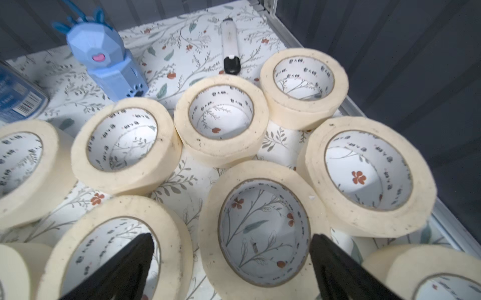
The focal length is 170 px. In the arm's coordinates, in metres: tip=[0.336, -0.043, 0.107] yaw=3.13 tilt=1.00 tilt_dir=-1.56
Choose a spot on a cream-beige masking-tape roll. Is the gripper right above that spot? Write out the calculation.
Cream-beige masking-tape roll: at (263, 215)
Spot straight below the gripper: (237, 248)
Error right in the picture ≈ 0.029 m
Error up in the picture ≈ 0.030 m
Picture right, in the arm's axes = (cos(yaw), sin(yaw)) = (cos(3.13), sin(3.13)) = (-1.000, 0.012)
Picture up, in the arm's axes = (-sin(yaw), cos(yaw)) = (-0.012, -1.000)
Move = error right × picture right + error up × picture up = 0.029 × (-1.000, 0.012) + 0.030 × (-0.012, -1.000) = (-0.029, -0.030) m
Goal = tip + move = (0.336, -0.043) + (-0.029, -0.030) = (0.307, -0.073) m
Distance to move = √((-0.029)² + (-0.030)²) = 0.042 m
Lined up (within 0.02 m)? 0.042 ≥ 0.02, so no
